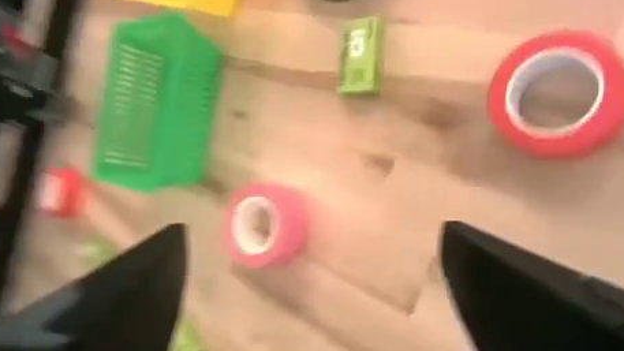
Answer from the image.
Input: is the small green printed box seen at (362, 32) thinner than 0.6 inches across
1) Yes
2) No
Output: 2
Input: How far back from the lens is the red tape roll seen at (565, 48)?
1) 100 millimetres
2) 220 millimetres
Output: 2
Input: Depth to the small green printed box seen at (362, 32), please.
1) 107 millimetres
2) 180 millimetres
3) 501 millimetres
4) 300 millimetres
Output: 4
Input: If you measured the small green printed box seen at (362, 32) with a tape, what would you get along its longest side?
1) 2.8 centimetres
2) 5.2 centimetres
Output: 2
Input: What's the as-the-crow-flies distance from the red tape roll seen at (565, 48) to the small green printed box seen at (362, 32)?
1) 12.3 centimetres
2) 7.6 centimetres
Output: 1
